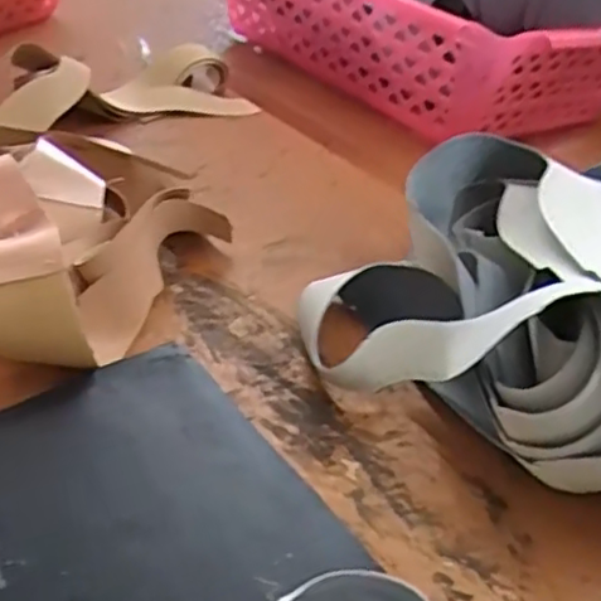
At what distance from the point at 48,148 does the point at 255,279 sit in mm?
162

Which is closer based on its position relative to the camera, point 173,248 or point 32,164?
point 32,164

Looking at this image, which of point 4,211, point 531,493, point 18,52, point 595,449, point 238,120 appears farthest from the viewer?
point 238,120

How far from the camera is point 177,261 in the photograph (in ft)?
1.785

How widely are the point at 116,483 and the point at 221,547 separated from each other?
58 millimetres

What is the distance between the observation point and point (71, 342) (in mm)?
424

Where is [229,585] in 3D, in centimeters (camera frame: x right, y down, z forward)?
(-3.0, 12.1, 34.3)

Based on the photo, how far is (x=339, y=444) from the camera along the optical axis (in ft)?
1.418

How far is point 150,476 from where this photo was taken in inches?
14.92

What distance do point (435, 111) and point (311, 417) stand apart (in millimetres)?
334

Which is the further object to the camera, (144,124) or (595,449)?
(144,124)

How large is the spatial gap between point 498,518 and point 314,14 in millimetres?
507

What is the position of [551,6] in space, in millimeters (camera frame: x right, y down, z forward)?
(207, -242, 649)

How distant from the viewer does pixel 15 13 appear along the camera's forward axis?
0.798 metres

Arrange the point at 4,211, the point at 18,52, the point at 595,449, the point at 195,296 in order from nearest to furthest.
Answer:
1. the point at 595,449
2. the point at 4,211
3. the point at 195,296
4. the point at 18,52

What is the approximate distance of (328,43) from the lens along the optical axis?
72.9 cm

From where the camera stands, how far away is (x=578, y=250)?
434 millimetres

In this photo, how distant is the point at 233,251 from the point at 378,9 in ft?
0.879

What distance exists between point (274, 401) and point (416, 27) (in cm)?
35.1

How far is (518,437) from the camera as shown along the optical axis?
395mm

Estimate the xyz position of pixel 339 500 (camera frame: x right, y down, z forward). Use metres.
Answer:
(0.020, 0.100, 0.403)

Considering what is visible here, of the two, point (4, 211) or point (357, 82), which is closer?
point (4, 211)

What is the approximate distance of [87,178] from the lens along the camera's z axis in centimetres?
51.0
